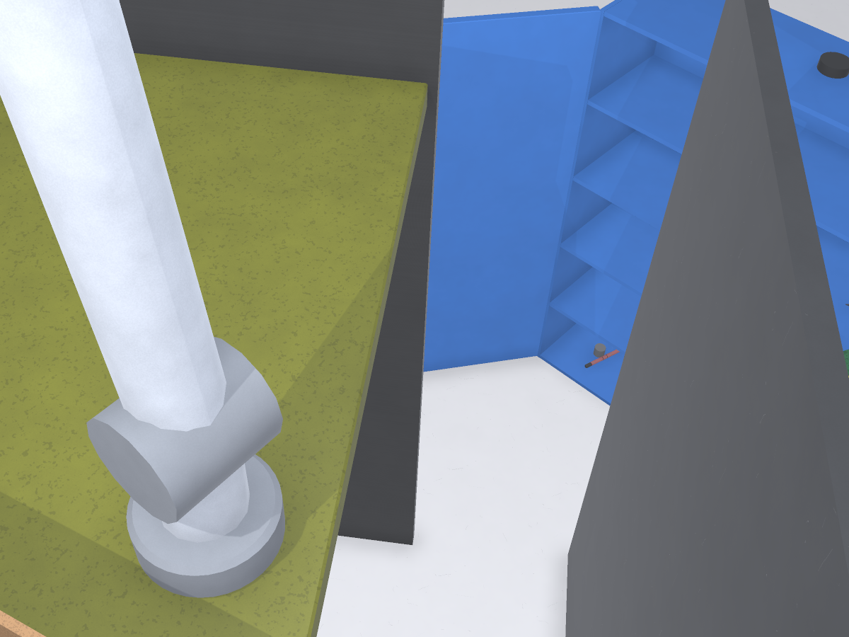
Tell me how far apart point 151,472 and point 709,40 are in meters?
1.071

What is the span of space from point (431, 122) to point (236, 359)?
1.739ft

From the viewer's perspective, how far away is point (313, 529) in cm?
63.7

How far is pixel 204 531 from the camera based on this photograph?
1.909 feet

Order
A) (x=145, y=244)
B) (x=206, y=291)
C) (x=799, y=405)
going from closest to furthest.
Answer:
(x=145, y=244) → (x=799, y=405) → (x=206, y=291)

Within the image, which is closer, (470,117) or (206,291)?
(206,291)

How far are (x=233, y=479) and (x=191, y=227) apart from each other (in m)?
0.318

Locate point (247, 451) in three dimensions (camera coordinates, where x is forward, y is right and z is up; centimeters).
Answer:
(54.5, -9.7, -7.3)

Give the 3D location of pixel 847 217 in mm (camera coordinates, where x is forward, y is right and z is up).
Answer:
(1318, 560, 133)

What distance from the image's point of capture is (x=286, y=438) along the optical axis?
684 millimetres

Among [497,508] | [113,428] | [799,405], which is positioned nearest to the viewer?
[113,428]

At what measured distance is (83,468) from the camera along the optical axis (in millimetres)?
661

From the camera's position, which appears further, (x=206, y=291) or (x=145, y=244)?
(x=206, y=291)

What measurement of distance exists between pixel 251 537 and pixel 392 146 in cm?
43.1

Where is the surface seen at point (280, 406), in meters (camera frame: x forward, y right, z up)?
(0.702, -0.101, -0.062)

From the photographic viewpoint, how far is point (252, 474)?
622 millimetres

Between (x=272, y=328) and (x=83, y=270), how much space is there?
0.314m

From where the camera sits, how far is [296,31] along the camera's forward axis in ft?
3.121

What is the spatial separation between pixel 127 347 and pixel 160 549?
0.167m

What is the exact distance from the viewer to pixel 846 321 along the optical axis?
1391 millimetres

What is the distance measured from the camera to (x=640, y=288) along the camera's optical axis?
1626 mm

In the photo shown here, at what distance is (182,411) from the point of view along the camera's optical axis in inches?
19.86

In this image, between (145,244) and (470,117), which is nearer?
(145,244)
